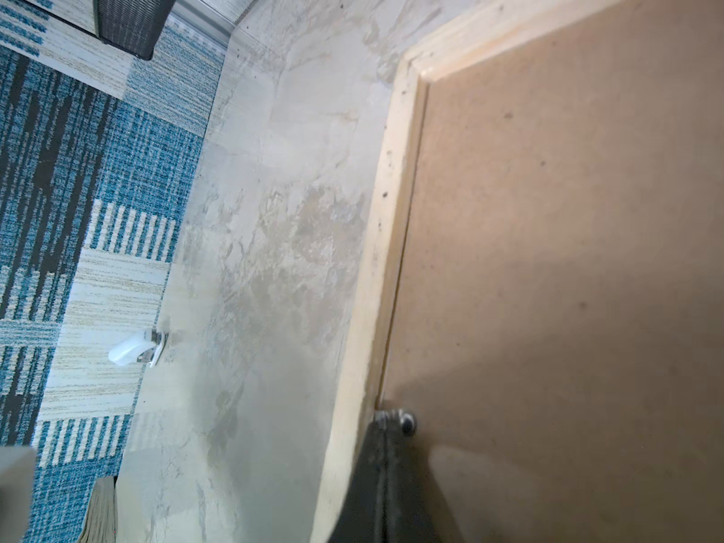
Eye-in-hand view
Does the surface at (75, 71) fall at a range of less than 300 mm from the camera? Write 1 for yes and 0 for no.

0

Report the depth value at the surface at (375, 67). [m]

0.163 m.

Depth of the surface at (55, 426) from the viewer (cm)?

50.4 cm.

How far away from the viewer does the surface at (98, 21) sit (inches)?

12.6 in.

